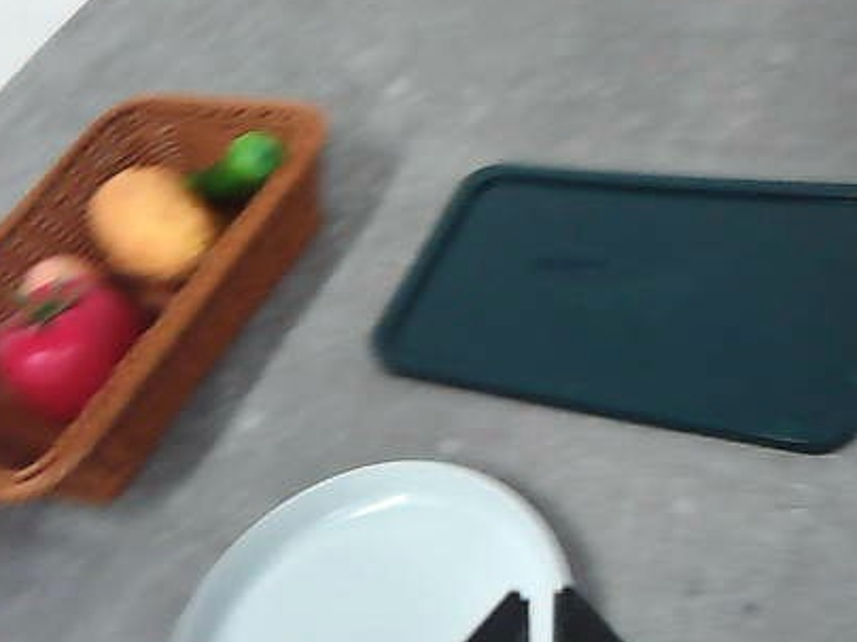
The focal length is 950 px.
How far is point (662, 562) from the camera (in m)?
0.409
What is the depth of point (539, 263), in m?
0.533
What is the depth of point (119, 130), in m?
0.645
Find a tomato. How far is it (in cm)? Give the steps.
Location: (56, 352)
Edge pixels: (18, 396), (111, 286)
Size in pixels = √((111 − 18)² + (396 − 286)²) = 144 px
Actual size ≈ 7.7 cm
Distance from the camera = focal length × actual size / size in pixels = 950 × 7.7 / 144 = 50.8 cm
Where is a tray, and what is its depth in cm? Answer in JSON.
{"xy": [724, 308], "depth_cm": 47.6}
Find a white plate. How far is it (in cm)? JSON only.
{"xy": [342, 600], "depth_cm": 43.9}
